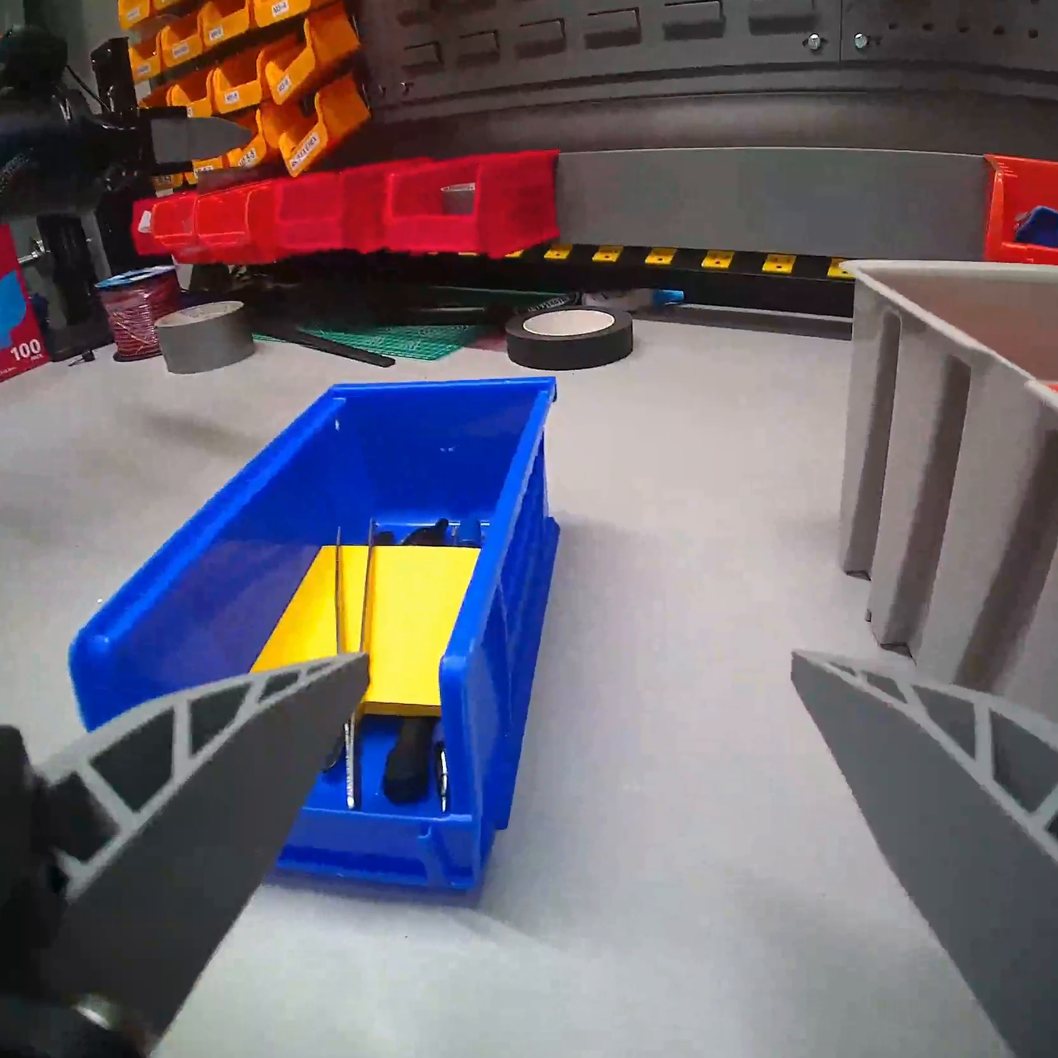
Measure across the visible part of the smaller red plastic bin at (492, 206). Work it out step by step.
Actual size ≈ 15.2 cm
Edges: (386, 212), (555, 201)
Size in pixels = √((555 − 386)² + (212 − 201)²) = 169 px
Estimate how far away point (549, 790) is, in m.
0.183
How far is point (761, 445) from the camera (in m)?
0.371
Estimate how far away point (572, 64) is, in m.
0.529
